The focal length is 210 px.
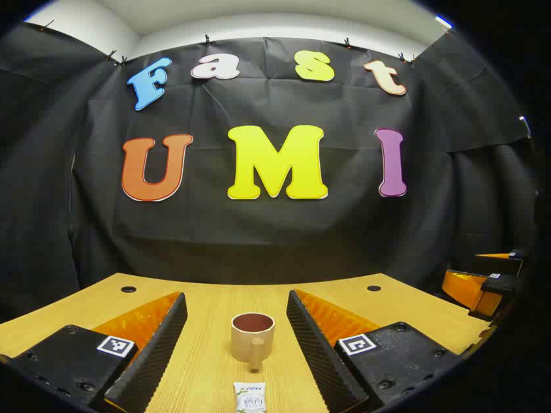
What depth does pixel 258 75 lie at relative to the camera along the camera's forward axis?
71.4cm

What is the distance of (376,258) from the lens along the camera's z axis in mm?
706

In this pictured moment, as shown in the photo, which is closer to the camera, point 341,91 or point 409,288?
point 409,288

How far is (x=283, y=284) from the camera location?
667 mm

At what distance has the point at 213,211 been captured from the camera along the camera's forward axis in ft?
2.17

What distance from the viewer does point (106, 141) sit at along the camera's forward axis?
1.884 ft

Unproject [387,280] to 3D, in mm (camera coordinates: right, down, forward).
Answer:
(415, 294, 632)

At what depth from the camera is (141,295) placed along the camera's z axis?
0.44 m

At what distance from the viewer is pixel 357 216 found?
0.72 metres

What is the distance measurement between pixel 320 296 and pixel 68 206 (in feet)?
3.10

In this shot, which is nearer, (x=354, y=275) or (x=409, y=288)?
(x=409, y=288)

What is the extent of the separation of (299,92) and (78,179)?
3.183 ft

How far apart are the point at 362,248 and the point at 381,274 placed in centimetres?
14.9

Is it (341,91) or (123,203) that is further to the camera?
(341,91)

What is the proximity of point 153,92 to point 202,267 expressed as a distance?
0.84 meters

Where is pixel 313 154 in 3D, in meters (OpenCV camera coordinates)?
(0.142, -0.211, 0.722)

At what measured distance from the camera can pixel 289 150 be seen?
70.7 centimetres

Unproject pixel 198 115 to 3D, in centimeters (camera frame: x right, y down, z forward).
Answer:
(-27.6, -39.1, 67.6)

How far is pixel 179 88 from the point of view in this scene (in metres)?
0.67

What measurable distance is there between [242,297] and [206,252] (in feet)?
0.70

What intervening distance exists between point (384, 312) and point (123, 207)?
35.66 inches
